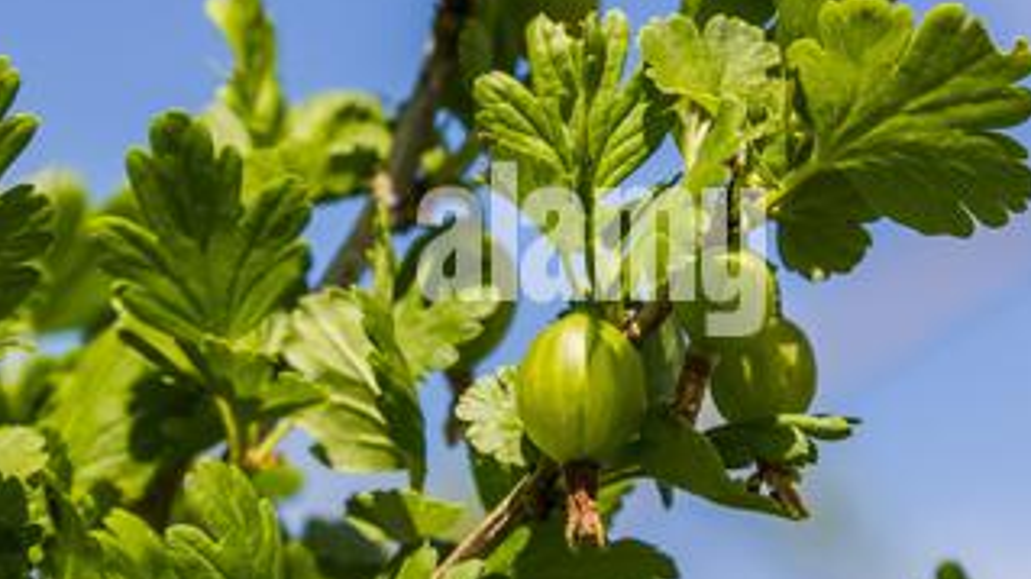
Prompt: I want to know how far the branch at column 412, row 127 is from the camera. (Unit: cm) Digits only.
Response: 39.6

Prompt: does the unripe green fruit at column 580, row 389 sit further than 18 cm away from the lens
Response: yes

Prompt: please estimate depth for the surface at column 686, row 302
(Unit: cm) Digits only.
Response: 31.5

